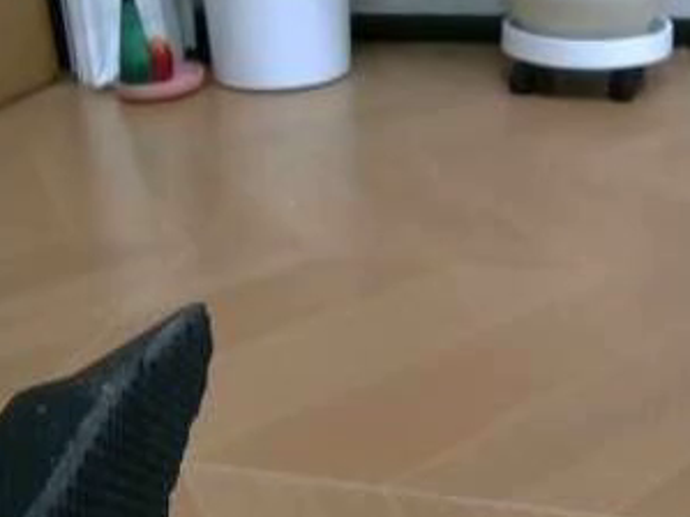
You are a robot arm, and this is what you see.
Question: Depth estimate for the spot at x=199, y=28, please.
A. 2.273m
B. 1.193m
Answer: A

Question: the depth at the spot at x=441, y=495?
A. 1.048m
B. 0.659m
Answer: B

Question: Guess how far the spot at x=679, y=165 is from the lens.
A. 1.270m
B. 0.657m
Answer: A

